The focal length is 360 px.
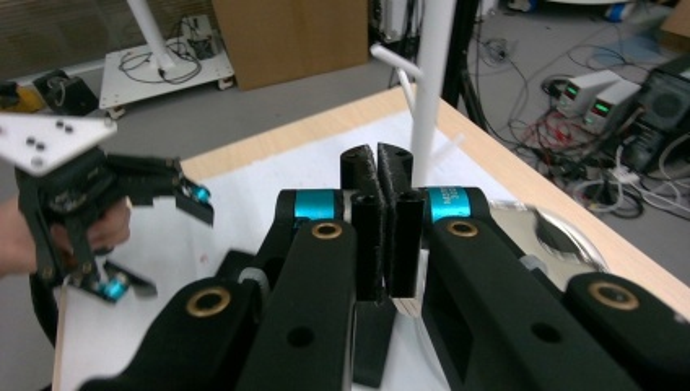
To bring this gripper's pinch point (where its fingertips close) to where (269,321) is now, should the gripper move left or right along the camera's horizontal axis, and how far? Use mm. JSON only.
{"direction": "left", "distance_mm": 20}

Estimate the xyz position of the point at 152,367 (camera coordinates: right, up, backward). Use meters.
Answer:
(-0.025, -0.023, -0.046)

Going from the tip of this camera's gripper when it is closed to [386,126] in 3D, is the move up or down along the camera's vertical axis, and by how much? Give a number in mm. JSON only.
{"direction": "up", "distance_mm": 111}

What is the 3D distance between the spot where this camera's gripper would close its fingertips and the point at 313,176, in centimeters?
36.8

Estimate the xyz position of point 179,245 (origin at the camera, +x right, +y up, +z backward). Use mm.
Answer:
(-193, -59, -413)

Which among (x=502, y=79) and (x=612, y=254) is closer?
(x=612, y=254)

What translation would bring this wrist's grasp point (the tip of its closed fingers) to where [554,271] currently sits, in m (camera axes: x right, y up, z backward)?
(0.136, -0.046, -0.131)

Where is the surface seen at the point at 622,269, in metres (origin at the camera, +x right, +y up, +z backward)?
(0.291, -0.078, -0.367)

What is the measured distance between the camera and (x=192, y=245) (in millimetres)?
412

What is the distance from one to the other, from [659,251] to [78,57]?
298.4 centimetres

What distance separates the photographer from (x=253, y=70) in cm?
181.1

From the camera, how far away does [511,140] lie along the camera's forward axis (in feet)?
5.00

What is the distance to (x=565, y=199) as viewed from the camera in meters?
0.44

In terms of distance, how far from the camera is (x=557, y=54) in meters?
2.00

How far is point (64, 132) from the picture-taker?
249 millimetres

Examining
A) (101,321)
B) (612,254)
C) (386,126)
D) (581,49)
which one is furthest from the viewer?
(581,49)

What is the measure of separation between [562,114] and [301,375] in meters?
1.87

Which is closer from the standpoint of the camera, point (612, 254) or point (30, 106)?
point (612, 254)

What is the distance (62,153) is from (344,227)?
265 millimetres

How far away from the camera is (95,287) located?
9.73 inches

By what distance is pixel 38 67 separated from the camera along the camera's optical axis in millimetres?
2096

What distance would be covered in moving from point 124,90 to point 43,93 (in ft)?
1.30

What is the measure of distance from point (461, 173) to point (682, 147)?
130.5 centimetres

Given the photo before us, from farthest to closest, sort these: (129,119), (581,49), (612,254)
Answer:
(581,49)
(129,119)
(612,254)

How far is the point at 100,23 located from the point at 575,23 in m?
2.92

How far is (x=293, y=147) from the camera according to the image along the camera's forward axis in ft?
1.79

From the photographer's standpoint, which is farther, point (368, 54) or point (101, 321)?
point (368, 54)
